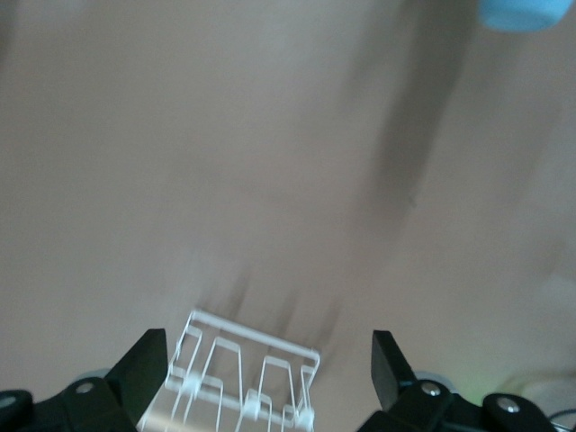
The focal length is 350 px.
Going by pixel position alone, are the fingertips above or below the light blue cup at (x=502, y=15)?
below

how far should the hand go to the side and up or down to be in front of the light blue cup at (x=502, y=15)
right: 16.3 cm / up: 20.1 cm

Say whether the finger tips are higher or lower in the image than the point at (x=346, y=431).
higher

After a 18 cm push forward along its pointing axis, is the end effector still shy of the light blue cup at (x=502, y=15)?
no

